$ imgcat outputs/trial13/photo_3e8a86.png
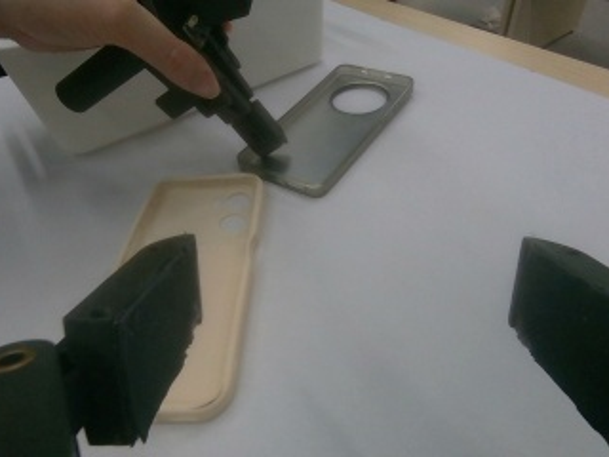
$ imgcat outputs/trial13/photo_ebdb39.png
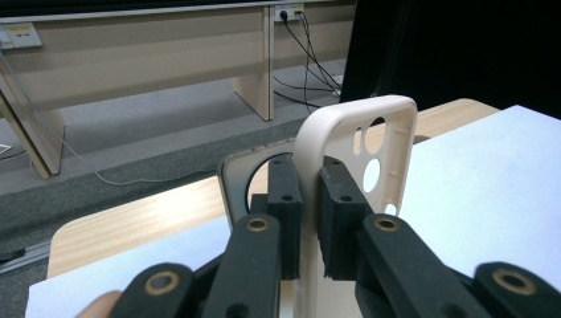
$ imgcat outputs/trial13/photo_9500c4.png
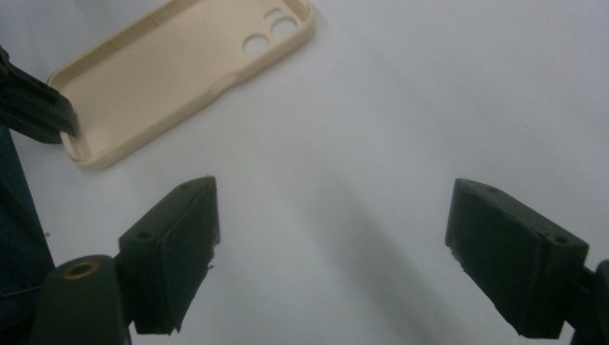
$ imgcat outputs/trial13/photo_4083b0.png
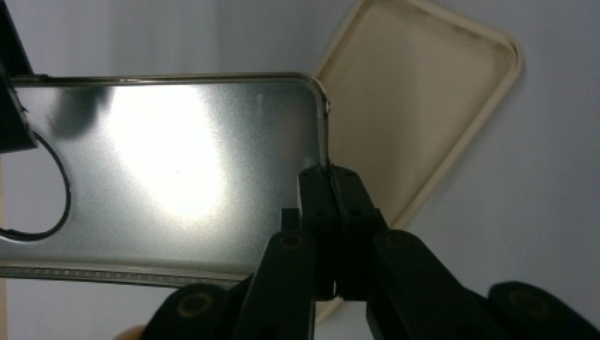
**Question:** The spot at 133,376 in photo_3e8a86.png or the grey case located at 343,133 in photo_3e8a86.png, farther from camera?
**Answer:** The grey case located at 343,133 in photo_3e8a86.png.

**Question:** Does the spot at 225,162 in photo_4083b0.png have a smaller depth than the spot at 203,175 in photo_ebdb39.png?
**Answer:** Yes.

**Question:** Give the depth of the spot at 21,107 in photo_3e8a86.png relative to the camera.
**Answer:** Around 42.1 cm.

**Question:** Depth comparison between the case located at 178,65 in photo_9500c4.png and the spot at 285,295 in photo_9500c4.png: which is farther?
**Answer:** The case located at 178,65 in photo_9500c4.png.

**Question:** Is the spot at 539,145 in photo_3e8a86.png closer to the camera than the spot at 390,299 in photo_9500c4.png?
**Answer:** No.

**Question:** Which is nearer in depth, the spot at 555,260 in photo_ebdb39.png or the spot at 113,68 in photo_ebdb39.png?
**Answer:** The spot at 555,260 in photo_ebdb39.png.

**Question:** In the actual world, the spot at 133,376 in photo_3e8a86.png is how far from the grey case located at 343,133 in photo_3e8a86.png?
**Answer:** Around 29.4 cm.

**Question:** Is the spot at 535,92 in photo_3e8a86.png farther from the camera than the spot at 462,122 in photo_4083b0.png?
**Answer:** Yes.

